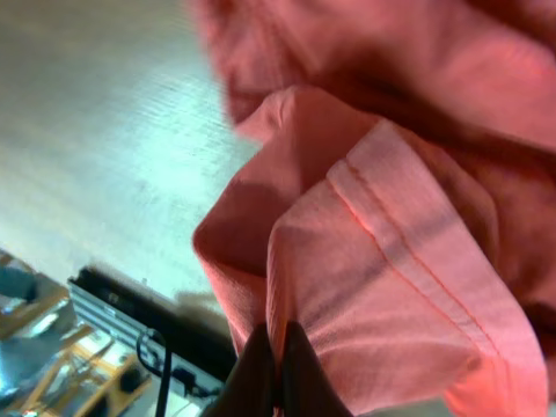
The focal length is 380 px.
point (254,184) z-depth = 15 centimeters
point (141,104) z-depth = 21 centimeters
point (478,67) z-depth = 12 centimeters
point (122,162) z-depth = 25 centimeters
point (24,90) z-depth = 26 centimeters
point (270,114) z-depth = 16 centimeters
